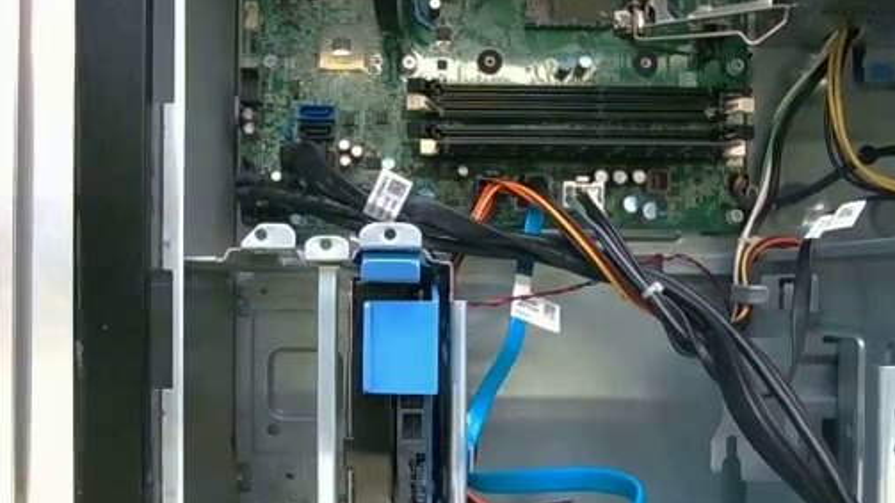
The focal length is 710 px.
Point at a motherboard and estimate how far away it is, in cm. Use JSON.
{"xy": [452, 13], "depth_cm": 33.9}
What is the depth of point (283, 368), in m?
0.36
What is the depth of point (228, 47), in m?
0.32
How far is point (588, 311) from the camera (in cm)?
36.0
